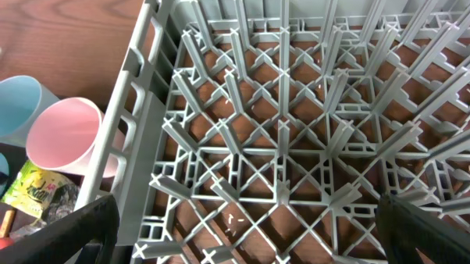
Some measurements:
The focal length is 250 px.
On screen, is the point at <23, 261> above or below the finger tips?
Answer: below
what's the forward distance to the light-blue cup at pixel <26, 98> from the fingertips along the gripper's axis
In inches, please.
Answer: 8.2 in
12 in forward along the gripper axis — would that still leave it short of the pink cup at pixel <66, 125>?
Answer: no
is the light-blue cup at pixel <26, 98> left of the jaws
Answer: yes
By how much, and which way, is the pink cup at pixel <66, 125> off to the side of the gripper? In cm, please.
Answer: left: 18.7 cm
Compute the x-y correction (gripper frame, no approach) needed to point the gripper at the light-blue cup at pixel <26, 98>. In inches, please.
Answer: left: 10.3 in, down: 1.0 in
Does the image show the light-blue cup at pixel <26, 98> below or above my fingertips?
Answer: above
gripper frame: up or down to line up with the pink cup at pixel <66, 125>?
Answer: down
